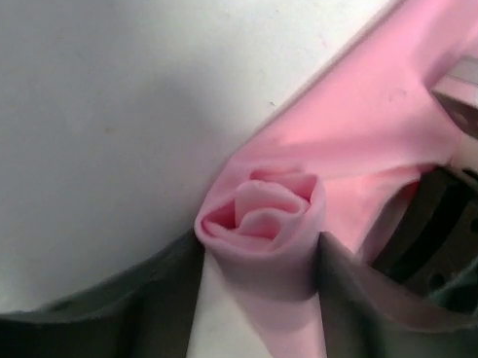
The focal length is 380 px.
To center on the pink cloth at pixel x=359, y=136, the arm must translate right.
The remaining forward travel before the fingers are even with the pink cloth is 5.3 centimetres.
